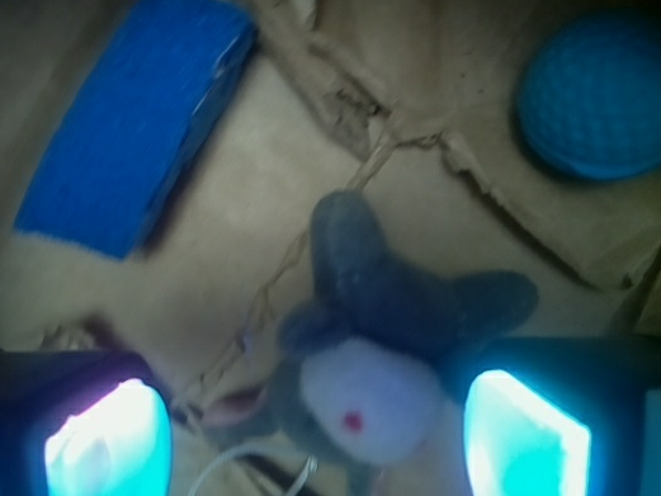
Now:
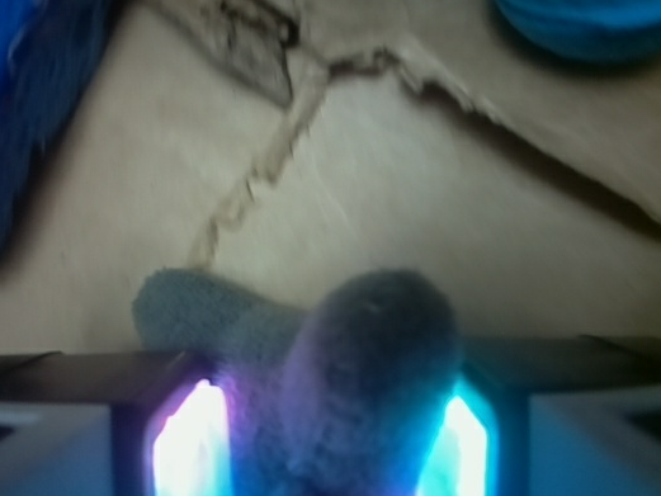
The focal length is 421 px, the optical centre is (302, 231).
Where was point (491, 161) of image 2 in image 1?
[491, 219]
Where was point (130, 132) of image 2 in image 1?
[249, 159]
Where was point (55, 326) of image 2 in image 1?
[184, 288]
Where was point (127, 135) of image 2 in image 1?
[247, 160]
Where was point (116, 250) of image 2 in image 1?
[232, 242]
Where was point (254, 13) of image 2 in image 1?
[357, 97]
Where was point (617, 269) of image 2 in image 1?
[553, 298]
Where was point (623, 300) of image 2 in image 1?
[553, 317]
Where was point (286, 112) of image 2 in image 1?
[363, 164]
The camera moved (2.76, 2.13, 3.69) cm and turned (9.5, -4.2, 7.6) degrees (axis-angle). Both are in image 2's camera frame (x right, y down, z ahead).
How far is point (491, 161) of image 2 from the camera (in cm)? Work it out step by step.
Match in image 1: (491, 219)
Lens distortion: small
Without the rotation = (491, 219) rotated by (-9.5, 4.2, -7.6) degrees = (532, 262)
Parallax in y = 262 - 161 = 101 px
Pixels from centre = 262 - 231 = 31 px
Depth = (focal length × move down - pixels from centre × move ahead) / parallax = (421 × 2.13 - 31 × 3.69) / 101 = (896.73 - 114.39) / 101 = 782.34 / 101 = 7.7 cm
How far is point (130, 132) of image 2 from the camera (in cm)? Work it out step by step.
Match in image 1: (249, 159)
Lens distortion: small
Without the rotation = (249, 159) rotated by (-9.5, 4.2, -7.6) degrees = (276, 235)
Parallax in x = 276 - 130 = 146 px
Pixels from centre = 276 - 302 = -26 px
Depth = (focal length × move right - pixels from centre × move ahead) / parallax = (421 × 2.76 - (-26) × 3.69) / 146 = (1161.96 - (-95.94)) / 146 = 1257.9 / 146 = 8.6 cm
